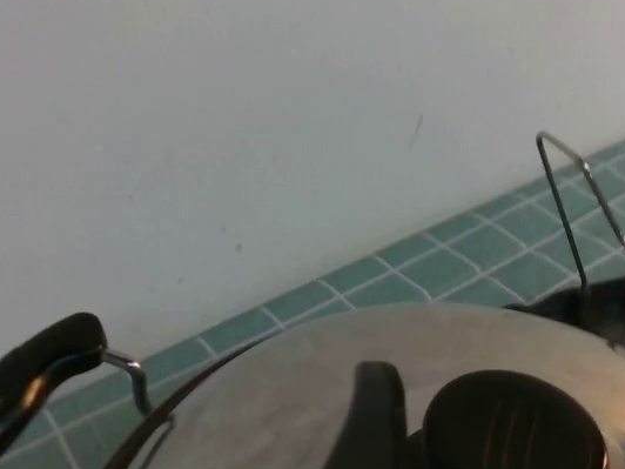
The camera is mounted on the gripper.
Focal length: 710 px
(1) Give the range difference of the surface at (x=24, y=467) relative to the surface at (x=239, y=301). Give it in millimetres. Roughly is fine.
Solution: About -107mm.
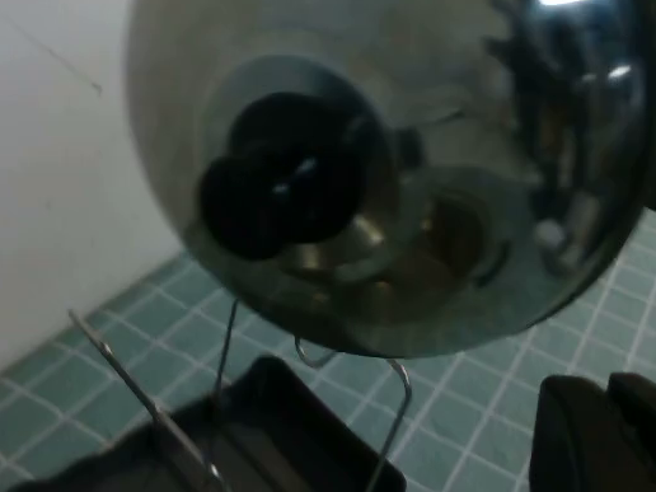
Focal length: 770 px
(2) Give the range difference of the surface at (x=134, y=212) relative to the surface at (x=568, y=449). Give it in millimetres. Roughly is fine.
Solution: About 535mm.
